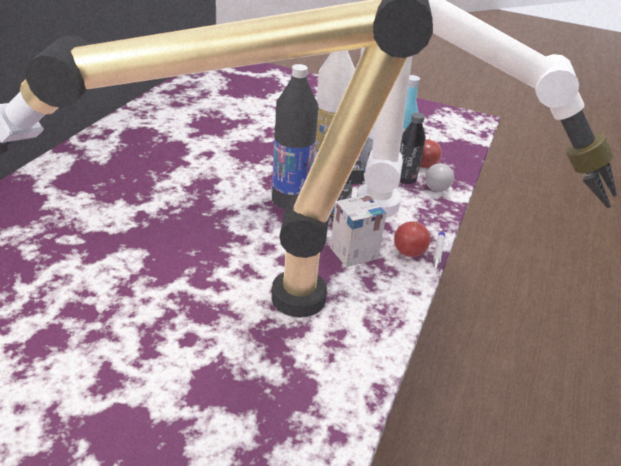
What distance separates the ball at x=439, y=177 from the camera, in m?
~1.42 m

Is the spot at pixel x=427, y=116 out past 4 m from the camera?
no

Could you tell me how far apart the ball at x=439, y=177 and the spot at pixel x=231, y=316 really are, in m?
~0.62 m

